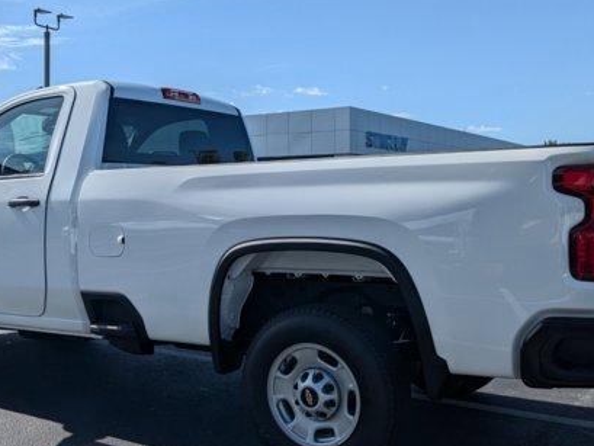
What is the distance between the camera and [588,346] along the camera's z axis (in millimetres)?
3352

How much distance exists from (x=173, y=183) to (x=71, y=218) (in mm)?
780

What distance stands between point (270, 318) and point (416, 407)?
1.65 meters

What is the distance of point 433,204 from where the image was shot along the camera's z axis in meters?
3.50

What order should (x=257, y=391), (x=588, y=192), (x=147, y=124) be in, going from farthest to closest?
(x=147, y=124)
(x=257, y=391)
(x=588, y=192)

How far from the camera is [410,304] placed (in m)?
3.60

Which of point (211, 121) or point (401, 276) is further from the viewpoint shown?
point (211, 121)

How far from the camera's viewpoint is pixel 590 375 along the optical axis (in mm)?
3396

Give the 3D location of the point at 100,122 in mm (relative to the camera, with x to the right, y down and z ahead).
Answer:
(-1226, -627, 4825)

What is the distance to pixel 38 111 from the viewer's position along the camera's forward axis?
201 inches

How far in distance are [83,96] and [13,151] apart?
691 mm

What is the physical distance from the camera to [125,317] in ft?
14.6

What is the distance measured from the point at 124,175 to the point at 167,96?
119 centimetres

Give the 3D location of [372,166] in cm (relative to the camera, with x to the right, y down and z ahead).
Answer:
(35, -26, 367)

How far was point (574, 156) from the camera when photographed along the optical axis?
11.0 ft

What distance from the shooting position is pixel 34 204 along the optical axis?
4.72 metres

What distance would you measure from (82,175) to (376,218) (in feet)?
6.46

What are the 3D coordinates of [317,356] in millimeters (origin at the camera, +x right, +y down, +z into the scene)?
(98, 657, 3898)

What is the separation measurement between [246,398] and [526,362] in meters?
1.41

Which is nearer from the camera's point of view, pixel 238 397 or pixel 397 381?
pixel 397 381

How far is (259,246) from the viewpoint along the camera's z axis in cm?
388

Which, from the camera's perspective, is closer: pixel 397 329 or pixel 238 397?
pixel 397 329

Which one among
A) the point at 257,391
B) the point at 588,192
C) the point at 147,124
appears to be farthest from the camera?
the point at 147,124
